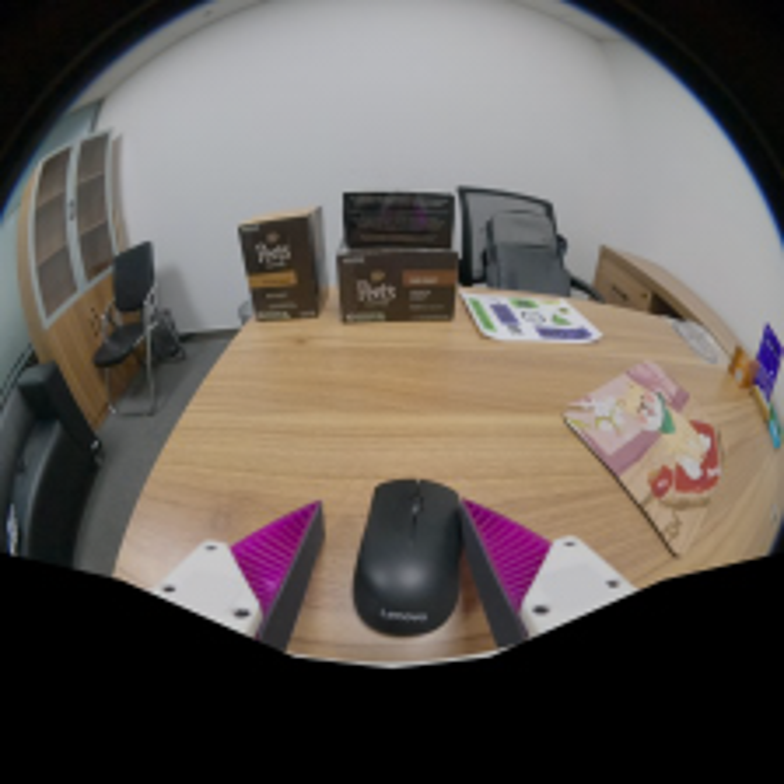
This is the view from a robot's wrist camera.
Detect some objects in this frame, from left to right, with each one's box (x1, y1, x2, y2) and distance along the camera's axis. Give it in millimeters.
- black backpack: [150, 308, 186, 360]; 1567 mm
- black coffee box: [238, 206, 326, 322]; 338 mm
- black coffee box: [336, 242, 458, 322]; 356 mm
- black coffee box: [343, 192, 455, 248]; 316 mm
- black computer mouse: [354, 480, 462, 637]; 147 mm
- black mesh office chair: [458, 186, 602, 301]; 930 mm
- white printed paper: [462, 290, 602, 343]; 407 mm

